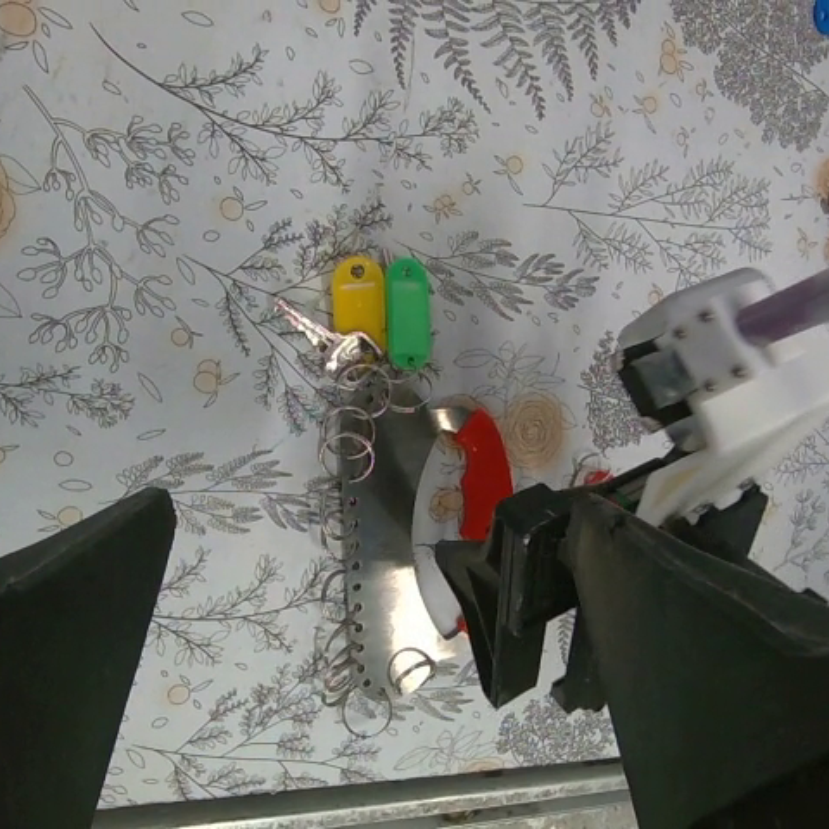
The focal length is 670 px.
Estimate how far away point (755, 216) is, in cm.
37.5
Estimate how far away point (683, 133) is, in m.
0.348
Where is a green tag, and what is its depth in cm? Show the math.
Location: (406, 280)
Edges: (406, 259), (411, 368)
Apparent size = √((411 - 406)² + (368 - 259)²) = 109 px
True size ≈ 4.7 cm
Depth = focal length · true size / apparent size = 670 · 4.7 / 109 = 28.9 cm
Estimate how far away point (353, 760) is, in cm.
32.0
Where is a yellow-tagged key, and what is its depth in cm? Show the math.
Location: (358, 277)
Edges: (334, 304), (384, 302)
Apparent size = √((384 - 334)² + (304 - 302)²) = 50 px
True size ≈ 2.1 cm
Depth = focal length · true size / apparent size = 670 · 2.1 / 50 = 28.1 cm
